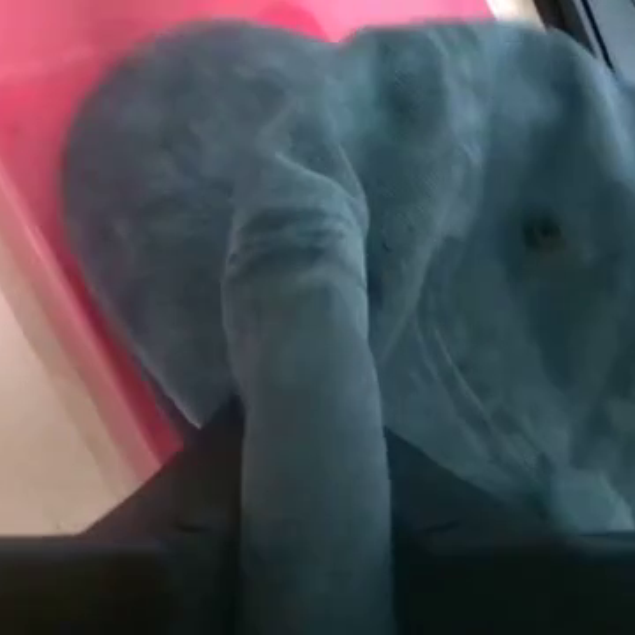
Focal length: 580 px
1. Before approaching the tray at column 11, row 106, how far must I move horizontally and vertically to be lined up?
To point right at the tray at column 11, row 106, I need to shift 8.6 centimetres to the left and 5.6 centimetres up.
2. Along the viewing direction, how far away is the tray at column 11, row 106?
From the lens, the tray at column 11, row 106 is about 19.2 centimetres away.
